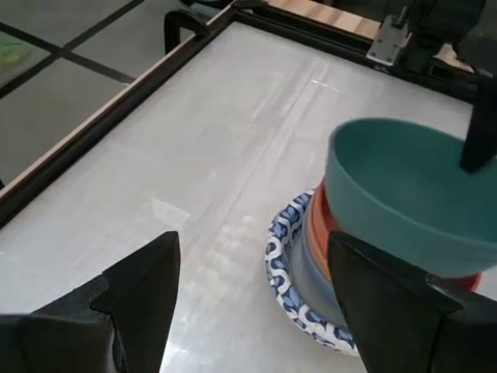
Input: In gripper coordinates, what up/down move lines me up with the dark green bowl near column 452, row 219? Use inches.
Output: It's 3.0 inches down in the gripper's frame.
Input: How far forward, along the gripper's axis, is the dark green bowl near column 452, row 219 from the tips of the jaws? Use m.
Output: Approximately 0.184 metres.
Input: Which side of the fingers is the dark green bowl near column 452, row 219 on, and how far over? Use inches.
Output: Looks like 8.0 inches to the right.
